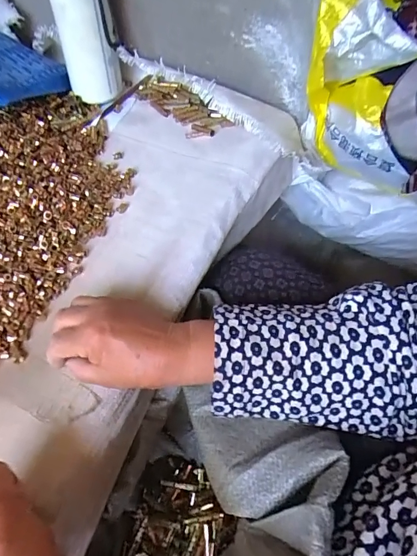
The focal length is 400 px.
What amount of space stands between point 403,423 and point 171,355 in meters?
0.202

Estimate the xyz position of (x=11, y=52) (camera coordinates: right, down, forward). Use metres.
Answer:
(-0.266, -0.304, 0.510)

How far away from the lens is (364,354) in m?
0.340

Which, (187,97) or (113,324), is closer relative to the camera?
(113,324)

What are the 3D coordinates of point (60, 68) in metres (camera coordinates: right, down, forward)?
(-0.203, -0.288, 0.525)

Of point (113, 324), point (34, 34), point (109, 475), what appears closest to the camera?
point (113, 324)

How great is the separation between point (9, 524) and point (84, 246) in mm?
266

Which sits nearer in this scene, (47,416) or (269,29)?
(47,416)

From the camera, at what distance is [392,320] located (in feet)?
1.104

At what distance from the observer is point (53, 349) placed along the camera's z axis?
1.115ft

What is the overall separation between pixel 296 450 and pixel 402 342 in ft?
0.403

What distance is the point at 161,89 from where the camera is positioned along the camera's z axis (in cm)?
55.1

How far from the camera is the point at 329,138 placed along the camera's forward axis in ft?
1.699

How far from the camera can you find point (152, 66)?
1.665 ft

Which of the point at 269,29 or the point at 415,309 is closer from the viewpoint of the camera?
the point at 415,309

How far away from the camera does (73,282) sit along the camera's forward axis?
1.398 ft

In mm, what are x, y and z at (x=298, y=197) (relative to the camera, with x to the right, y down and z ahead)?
(138, -124, 616)

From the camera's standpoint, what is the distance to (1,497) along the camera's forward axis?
265 mm

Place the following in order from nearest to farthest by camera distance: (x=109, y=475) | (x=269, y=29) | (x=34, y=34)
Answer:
(x=109, y=475), (x=269, y=29), (x=34, y=34)

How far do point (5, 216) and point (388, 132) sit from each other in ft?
1.450

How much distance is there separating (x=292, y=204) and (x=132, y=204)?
0.900 ft

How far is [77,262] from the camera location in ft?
1.426

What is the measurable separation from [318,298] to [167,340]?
0.166 metres
